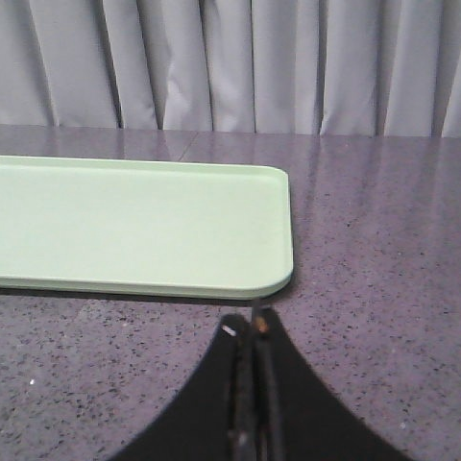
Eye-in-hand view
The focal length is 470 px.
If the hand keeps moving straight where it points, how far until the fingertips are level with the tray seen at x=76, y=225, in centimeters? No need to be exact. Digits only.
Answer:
27
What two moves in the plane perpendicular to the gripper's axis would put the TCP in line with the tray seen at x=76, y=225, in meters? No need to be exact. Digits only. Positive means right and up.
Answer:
[-0.14, -0.07]
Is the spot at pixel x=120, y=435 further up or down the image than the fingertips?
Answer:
down
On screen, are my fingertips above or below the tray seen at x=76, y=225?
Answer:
below
